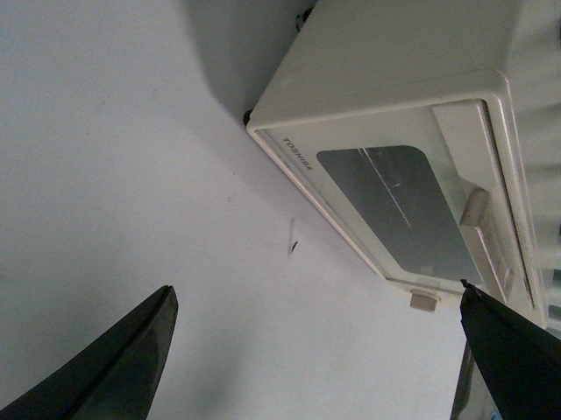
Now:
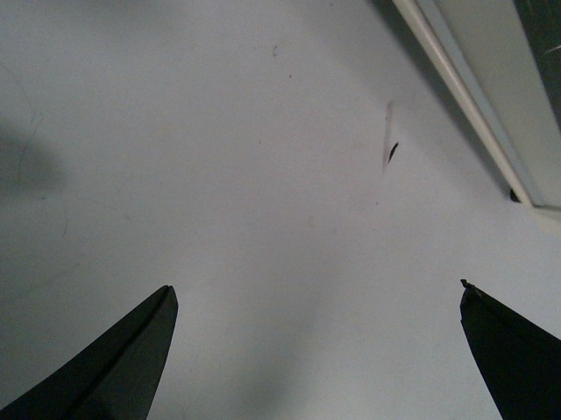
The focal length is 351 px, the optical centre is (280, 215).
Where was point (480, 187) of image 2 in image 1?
[355, 266]
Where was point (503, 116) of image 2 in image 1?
[353, 230]
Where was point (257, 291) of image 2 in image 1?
[213, 326]
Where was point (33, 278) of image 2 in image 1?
[110, 312]
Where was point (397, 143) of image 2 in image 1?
[297, 241]
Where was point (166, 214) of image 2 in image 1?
[172, 281]
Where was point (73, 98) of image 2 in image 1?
[139, 227]
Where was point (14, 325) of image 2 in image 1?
[99, 335]
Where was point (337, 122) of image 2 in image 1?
[261, 231]
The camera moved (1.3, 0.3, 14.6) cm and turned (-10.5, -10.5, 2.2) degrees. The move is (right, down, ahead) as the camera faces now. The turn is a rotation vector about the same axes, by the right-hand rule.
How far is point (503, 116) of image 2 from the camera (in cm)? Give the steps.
Match in image 1: (353, 230)
Lens distortion: small
Corrected for the turn = (353, 230) rotated by (10.5, 10.5, -2.2) degrees = (424, 160)
Disparity in x = 424 - 503 = -79 px
Pixels from centre = 424 - 280 = 144 px
Depth = (focal length · move right - pixels from centre · move ahead) / disparity = (351 · 1.3 - 144 · 14.6) / (-79) = (456.3 - 2102.4) / (-79) = -1646.1 / (-79) = 20.8 cm
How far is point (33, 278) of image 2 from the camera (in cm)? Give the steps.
Match in image 1: (110, 312)
Lens distortion: small
Corrected for the turn = (110, 312) rotated by (10.5, 10.5, -2.2) degrees = (190, 246)
Disparity in x = 190 - 33 = 157 px
Pixels from centre = 190 - 280 = -90 px
Depth = (focal length · move right - pixels from centre · move ahead) / disparity = (351 · 1.3 - (-90) · 14.6) / 157 = (456.3 - (-1314)) / 157 = 1770.3 / 157 = 11.3 cm
